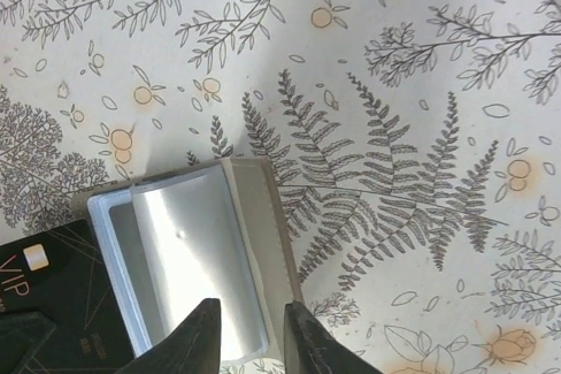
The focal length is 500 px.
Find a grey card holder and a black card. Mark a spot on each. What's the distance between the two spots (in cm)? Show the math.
Grey card holder: at (190, 227), depth ≈ 21.7 cm
Black card: at (40, 273), depth ≈ 23.3 cm
Gap in the image plane ≈ 7.5 cm
Depth gap = 23.3 - 21.7 = 1.6 cm
Total distance = √(gap in the image plane² + depth gap²) = √(7.5² + 1.6²) = 7.7 cm
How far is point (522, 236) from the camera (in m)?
0.22
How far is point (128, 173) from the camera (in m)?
0.25
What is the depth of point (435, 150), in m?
0.22
